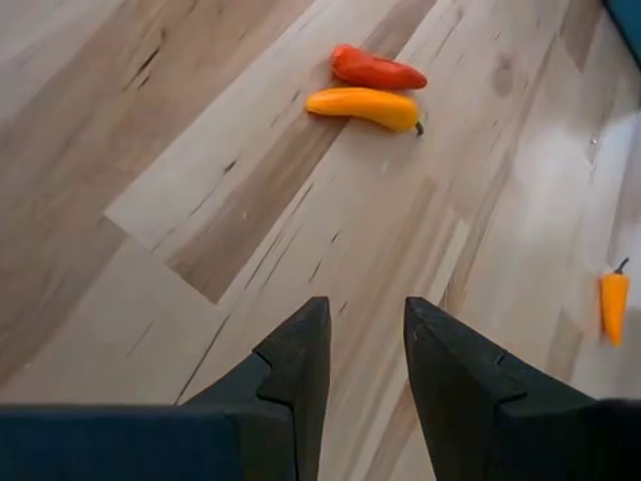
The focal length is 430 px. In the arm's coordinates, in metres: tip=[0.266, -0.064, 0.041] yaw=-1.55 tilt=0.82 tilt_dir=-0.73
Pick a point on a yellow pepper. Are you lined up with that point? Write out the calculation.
Yellow pepper: at (363, 107)
Going straight down, the gripper lands at: (271, 324)
Gap right in the picture ≈ 0.035 m
Gap up in the picture ≈ 0.089 m
Picture right, in the arm's axes = (cos(yaw), sin(yaw)) = (cos(-1.55), sin(-1.55)) = (0.021, -1.000)
Picture up, in the arm's axes = (-sin(yaw), cos(yaw)) = (1.000, 0.021)
Move = gap right × picture right + gap up × picture up = 0.035 × (0.021, -1.000) + 0.089 × (1.000, 0.021) = (0.090, -0.033) m
Target = tip + move = (0.266, -0.064) + (0.090, -0.033) = (0.356, -0.097) m
Length of the move = √(0.090² + (-0.033)²) = 0.096 m
Lined up (within 0.02 m)? 0.096 ≥ 0.02, so no
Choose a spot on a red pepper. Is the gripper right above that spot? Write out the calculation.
Red pepper: at (377, 67)
Going straight down, the gripper lands at: (271, 324)
Gap right in the picture ≈ 0.043 m
Gap up in the picture ≈ 0.112 m
Picture right, in the arm's axes = (cos(yaw), sin(yaw)) = (cos(-1.55), sin(-1.55)) = (0.021, -1.000)
Picture up, in the arm's axes = (-sin(yaw), cos(yaw)) = (1.000, 0.021)
Move = gap right × picture right + gap up × picture up = 0.043 × (0.021, -1.000) + 0.112 × (1.000, 0.021) = (0.113, -0.041) m
Target = tip + move = (0.266, -0.064) + (0.113, -0.041) = (0.379, -0.105) m
Length of the move = √(0.113² + (-0.041)²) = 0.120 m
Lined up (within 0.02 m)? 0.120 ≥ 0.02, so no
